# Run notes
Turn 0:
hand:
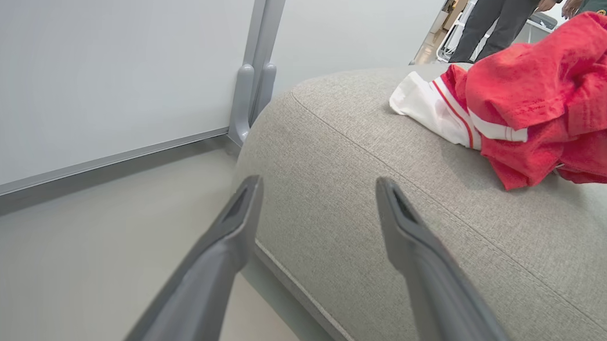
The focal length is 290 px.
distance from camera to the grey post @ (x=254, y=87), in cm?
Roughly 66.0 centimeters.
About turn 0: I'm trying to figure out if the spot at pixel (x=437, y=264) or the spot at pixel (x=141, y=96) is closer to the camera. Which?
It looks like the spot at pixel (x=437, y=264) is nearer.
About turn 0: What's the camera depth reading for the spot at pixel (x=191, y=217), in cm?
Around 54.6 centimeters.
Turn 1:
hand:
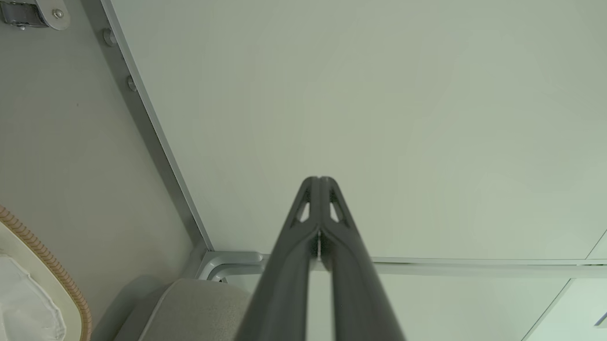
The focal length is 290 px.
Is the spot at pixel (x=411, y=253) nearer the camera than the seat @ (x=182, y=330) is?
No
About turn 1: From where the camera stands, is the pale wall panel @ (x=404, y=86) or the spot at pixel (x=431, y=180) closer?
Should be the pale wall panel @ (x=404, y=86).
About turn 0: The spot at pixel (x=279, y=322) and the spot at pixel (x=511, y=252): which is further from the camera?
The spot at pixel (x=279, y=322).
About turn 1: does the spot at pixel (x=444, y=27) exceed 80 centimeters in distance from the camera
No
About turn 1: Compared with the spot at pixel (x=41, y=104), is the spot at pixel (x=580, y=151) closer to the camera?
No
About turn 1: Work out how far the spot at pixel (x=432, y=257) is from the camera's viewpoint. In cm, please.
The camera is 80.6 centimeters from the spot at pixel (x=432, y=257).
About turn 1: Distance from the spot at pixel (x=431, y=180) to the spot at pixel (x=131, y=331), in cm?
~73.8 centimeters
